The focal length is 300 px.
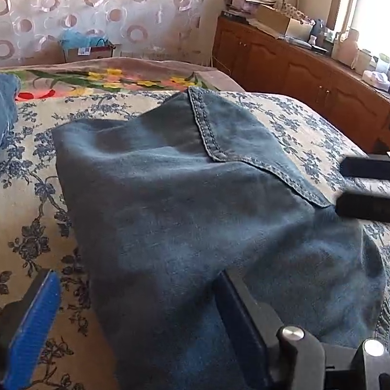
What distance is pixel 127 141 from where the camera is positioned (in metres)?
0.18

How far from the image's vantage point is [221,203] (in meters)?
0.15

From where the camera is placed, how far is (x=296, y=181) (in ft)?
0.57

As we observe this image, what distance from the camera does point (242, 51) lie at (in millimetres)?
1912

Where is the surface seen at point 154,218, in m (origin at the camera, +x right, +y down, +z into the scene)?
(-0.019, 0.011, 0.137)

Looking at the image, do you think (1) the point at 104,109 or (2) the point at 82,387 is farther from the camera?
(1) the point at 104,109

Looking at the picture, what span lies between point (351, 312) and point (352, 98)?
1458 mm

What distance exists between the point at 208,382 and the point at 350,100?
1.53 metres

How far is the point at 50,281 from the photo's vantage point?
0.10 metres

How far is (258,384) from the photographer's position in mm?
67

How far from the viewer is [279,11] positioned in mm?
1632

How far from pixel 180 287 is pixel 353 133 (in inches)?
58.94

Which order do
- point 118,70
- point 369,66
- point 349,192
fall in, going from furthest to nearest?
point 369,66
point 118,70
point 349,192

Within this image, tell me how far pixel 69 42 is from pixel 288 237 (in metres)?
1.95

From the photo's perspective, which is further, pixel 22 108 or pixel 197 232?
pixel 22 108

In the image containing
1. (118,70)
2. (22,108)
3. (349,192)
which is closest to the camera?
(349,192)

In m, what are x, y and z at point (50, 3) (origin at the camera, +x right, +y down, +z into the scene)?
(-0.842, -1.222, 1.418)

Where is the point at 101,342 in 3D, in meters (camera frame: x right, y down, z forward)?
(-0.050, 0.085, 0.148)

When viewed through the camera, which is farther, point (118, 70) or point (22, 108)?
point (118, 70)

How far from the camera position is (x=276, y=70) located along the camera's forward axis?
5.552 feet

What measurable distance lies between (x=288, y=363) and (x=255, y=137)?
6.18 inches

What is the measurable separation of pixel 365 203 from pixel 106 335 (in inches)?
5.88

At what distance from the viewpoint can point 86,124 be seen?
0.19m
